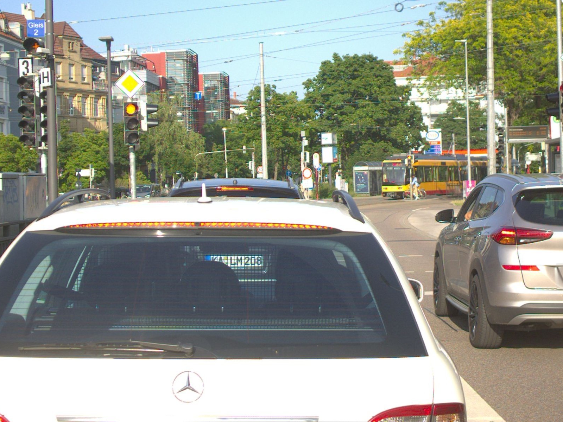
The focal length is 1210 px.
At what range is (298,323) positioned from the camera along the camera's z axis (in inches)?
145

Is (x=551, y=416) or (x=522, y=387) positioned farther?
(x=522, y=387)

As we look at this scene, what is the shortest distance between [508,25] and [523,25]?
867 millimetres

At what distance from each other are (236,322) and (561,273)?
7.48 m

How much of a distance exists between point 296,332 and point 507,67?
68.8m

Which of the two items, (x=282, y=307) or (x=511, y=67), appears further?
(x=511, y=67)

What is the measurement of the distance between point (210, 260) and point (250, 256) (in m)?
0.18

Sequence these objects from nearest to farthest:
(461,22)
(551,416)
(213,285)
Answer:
1. (213,285)
2. (551,416)
3. (461,22)

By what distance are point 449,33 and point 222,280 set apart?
67.3 meters

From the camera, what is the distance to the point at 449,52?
230 ft

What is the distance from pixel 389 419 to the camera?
131 inches

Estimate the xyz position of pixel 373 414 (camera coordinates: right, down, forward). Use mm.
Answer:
(255, 559, 3341)

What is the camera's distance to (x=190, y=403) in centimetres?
328

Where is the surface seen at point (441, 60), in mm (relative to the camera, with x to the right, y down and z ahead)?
(9559, -8953, 72190)

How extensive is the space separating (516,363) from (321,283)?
7213 millimetres

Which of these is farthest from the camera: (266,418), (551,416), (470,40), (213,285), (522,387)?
(470,40)

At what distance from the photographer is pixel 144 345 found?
10.9ft

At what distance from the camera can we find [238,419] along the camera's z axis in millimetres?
3316

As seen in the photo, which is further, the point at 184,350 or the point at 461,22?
the point at 461,22

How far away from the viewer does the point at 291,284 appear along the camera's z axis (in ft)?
11.7

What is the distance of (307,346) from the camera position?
12.0 feet

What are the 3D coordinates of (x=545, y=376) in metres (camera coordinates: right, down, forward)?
(2.17, 1.35, 9.91)

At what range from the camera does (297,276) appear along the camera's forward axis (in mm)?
3693
